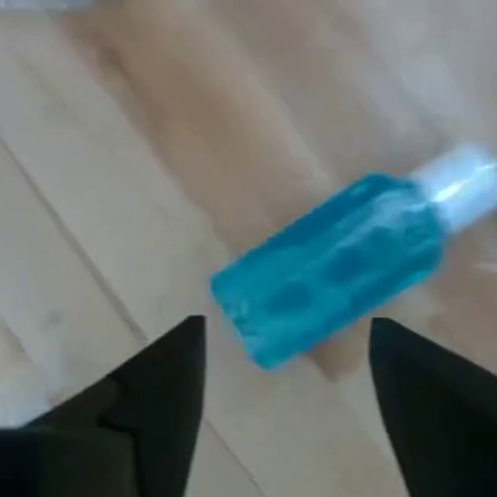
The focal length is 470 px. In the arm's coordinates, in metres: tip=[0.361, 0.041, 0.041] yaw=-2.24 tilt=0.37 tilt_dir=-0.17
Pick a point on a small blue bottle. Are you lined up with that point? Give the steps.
Small blue bottle: pixel (356, 252)
Going straight down, the gripper lands at: (301, 314)
Gap right in the picture ~ 0.017 m
Gap up in the picture ~ 0.019 m
Picture right, in the arm's axes = (cos(yaw), sin(yaw)) = (cos(-2.24), sin(-2.24)) = (-0.620, -0.784)
Picture up, in the arm's axes = (-sin(yaw), cos(yaw)) = (0.784, -0.620)
Move = gap right * picture right + gap up * picture up = 0.017 * (-0.620, -0.784) + 0.019 * (0.784, -0.620) = (0.004, -0.025) m
New position = tip + move = (0.361, 0.041) + (0.004, -0.025) = (0.365, 0.016) m
Distance to move = sqrt(0.004**2 + (-0.025)**2) = 0.025 m
Lined up (within 0.02 m)? 0.025 >= 0.02, so no
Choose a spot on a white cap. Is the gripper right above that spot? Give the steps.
White cap: pixel (463, 181)
Going straight down, the gripper lands at: (301, 314)
Gap right in the picture ~ 0.050 m
Gap up in the picture ~ 0.042 m
Picture right, in the arm's axes = (cos(yaw), sin(yaw)) = (cos(-2.24), sin(-2.24)) = (-0.620, -0.784)
Picture up, in the arm's axes = (-sin(yaw), cos(yaw)) = (0.784, -0.620)
Move = gap right * picture right + gap up * picture up = 0.050 * (-0.620, -0.784) + 0.042 * (0.784, -0.620) = (0.002, -0.065) m
New position = tip + move = (0.361, 0.041) + (0.002, -0.065) = (0.363, -0.024) m
Distance to move = sqrt(0.002**2 + (-0.065)**2) = 0.065 m
Lined up (within 0.02 m)? 0.065 >= 0.02, so no
